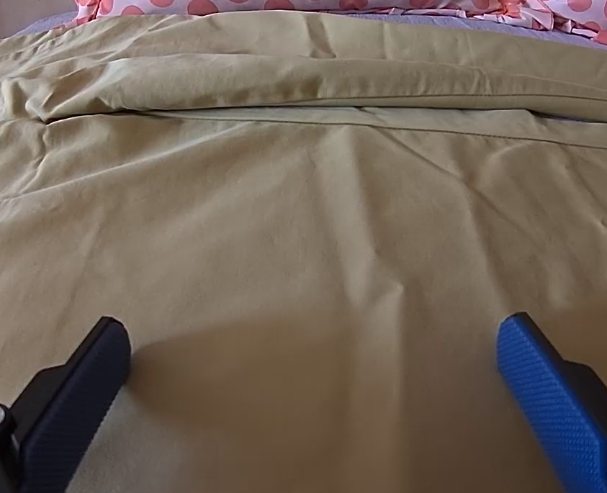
> Is the distance from the camera to point column 573, row 227 smaller than the distance from the camera to point column 420, row 353? Yes or no?
no
> Need depth of point column 301, row 398 from the camera. Use metres.
0.108
> If I'm looking through this camera, how far away is point column 110, row 91 in metres?
0.203
> Determine the distance from point column 459, row 283 to point column 317, row 441. Use metres.
0.066
> Compute the depth of point column 32, row 296 in camera coordinates. Use metres.
0.128
> Does point column 317, row 441 appear deeper in the image than point column 459, row 283? Yes or no?
no
